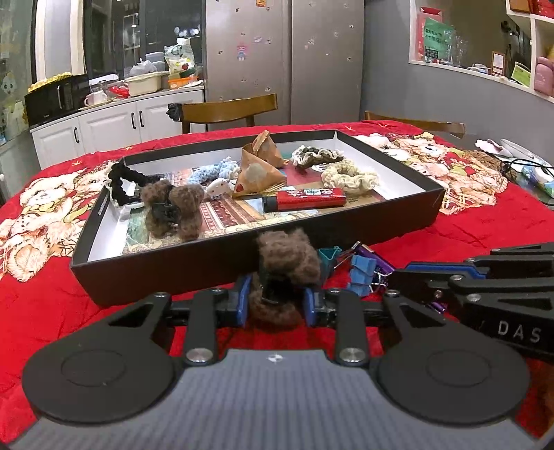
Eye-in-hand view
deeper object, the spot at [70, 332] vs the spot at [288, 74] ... the spot at [288, 74]
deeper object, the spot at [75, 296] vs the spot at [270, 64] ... the spot at [270, 64]
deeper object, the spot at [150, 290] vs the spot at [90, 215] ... the spot at [90, 215]
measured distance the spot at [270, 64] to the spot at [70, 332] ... 141.8 cm
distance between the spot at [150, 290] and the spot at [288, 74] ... 139.9 cm
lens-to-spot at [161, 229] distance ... 20.6 cm
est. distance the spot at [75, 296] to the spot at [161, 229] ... 9.8 cm
